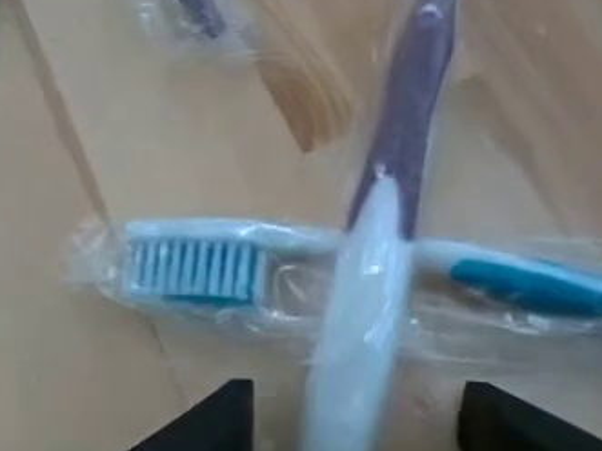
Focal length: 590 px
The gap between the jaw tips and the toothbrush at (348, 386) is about 0.6 cm.
